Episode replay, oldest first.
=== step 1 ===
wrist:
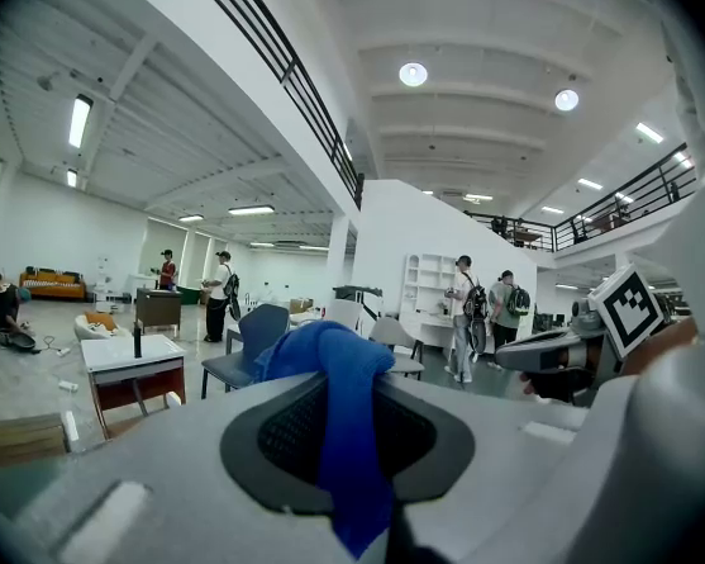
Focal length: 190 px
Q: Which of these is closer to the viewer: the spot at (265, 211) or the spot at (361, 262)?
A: the spot at (265, 211)
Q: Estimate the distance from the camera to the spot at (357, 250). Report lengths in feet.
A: 13.2 ft
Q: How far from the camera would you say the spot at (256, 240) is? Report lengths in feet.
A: 16.3 ft
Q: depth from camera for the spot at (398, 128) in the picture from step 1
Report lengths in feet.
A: 15.7 ft
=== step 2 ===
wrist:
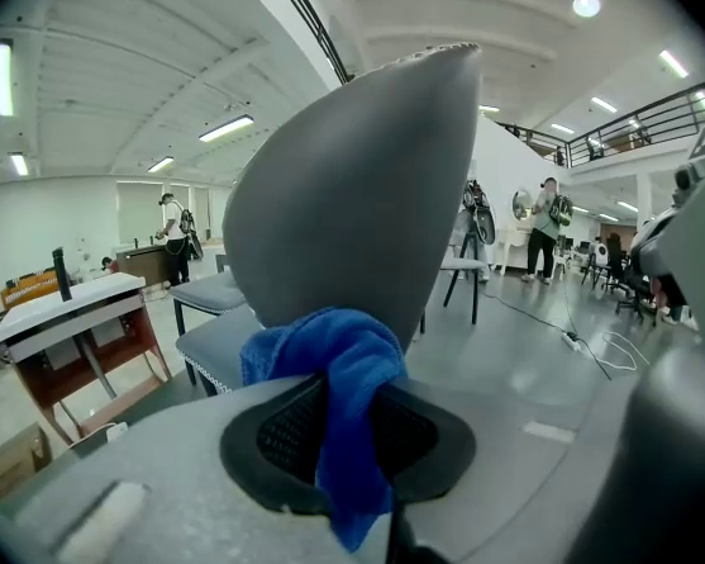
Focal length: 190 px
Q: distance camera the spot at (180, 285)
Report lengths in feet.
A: 1.9 ft
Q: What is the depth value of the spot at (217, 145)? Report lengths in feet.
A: 9.8 ft
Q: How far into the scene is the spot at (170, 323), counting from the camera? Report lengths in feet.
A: 4.7 ft
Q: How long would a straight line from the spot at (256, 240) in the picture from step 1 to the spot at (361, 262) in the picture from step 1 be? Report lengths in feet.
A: 10.5 ft
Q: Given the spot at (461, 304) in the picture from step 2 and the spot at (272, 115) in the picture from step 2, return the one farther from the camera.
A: the spot at (272, 115) in the picture from step 2
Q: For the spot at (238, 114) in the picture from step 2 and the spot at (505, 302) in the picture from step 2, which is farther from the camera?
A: the spot at (238, 114) in the picture from step 2
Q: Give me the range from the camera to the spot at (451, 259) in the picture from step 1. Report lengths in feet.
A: 11.7 ft
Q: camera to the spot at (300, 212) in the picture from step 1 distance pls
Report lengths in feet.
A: 13.1 ft
